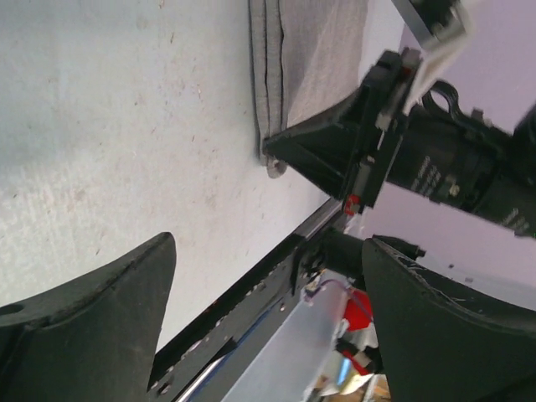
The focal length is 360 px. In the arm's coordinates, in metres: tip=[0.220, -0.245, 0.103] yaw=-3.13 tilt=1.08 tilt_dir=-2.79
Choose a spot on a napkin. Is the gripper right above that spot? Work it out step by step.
Napkin: at (309, 59)
Going straight down, the gripper lands at: (110, 187)
Offset right in the picture ≈ 0.236 m
Offset up in the picture ≈ 0.021 m
Picture right, in the arm's axes = (cos(yaw), sin(yaw)) = (cos(-3.13), sin(-3.13)) = (-1.000, -0.012)
Picture up, in the arm's axes = (-sin(yaw), cos(yaw)) = (0.012, -1.000)
Move = offset right × picture right + offset up × picture up = 0.236 × (-1.000, -0.012) + 0.021 × (0.012, -1.000) = (-0.236, -0.024) m
Goal = tip + move = (0.220, -0.245) + (-0.236, -0.024) = (-0.016, -0.269) m
Distance to move = √((-0.236)² + (-0.024)²) = 0.237 m
Lined up (within 0.02 m)? 0.237 ≥ 0.02, so no
